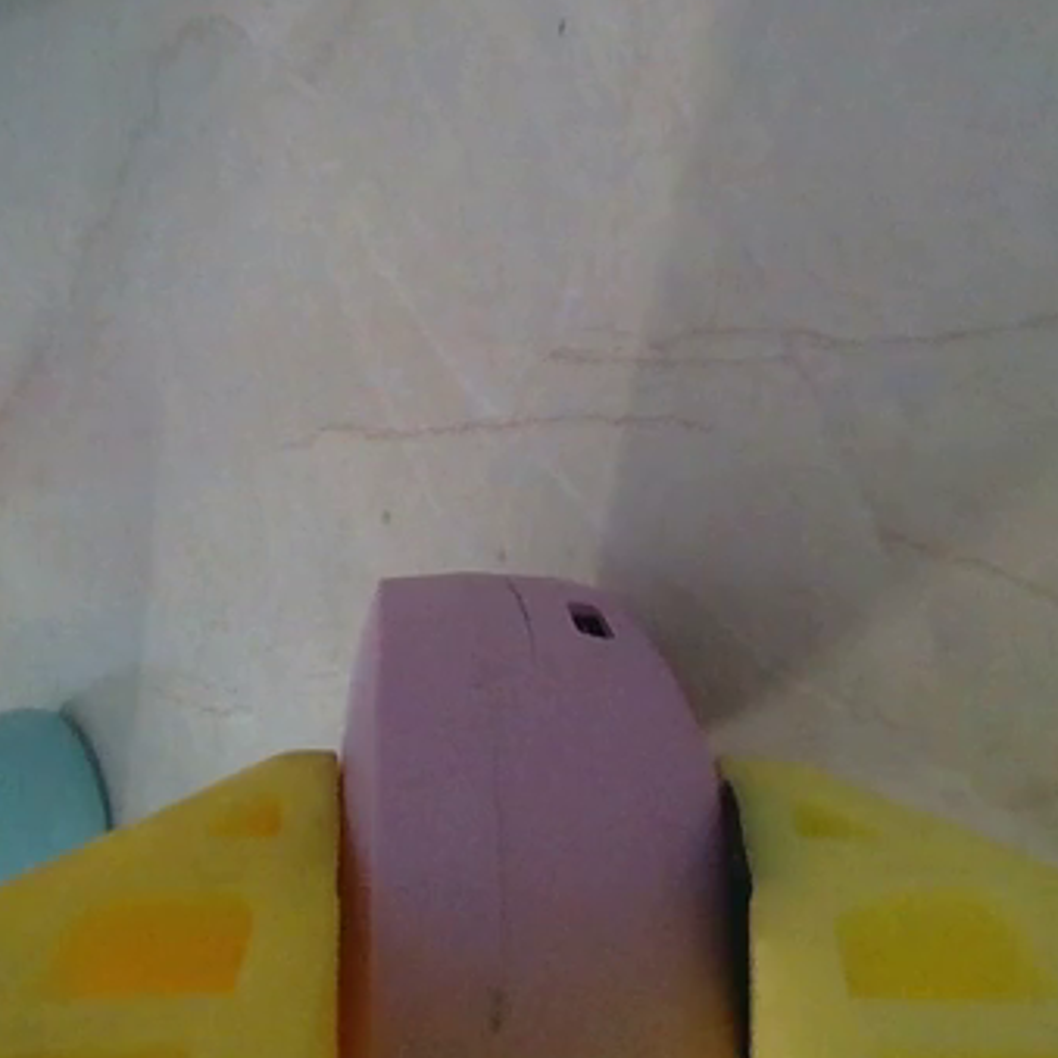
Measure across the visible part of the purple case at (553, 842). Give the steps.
Actual size ≈ 2.4 cm
Opposite edges: (341, 842), (731, 842)
Size in the image = 731 − 341 = 390 px
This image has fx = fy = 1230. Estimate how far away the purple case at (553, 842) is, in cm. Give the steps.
Depth = focal length × actual size / size in the image = 1230 × 2.4 / 390 = 7.6 cm
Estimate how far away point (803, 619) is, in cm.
10.7
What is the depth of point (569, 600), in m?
0.100
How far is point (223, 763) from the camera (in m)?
0.196
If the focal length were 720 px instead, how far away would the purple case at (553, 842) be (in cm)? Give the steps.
Depth = focal length × actual size / size in the image = 720 × 2.4 / 390 = 4.4 cm
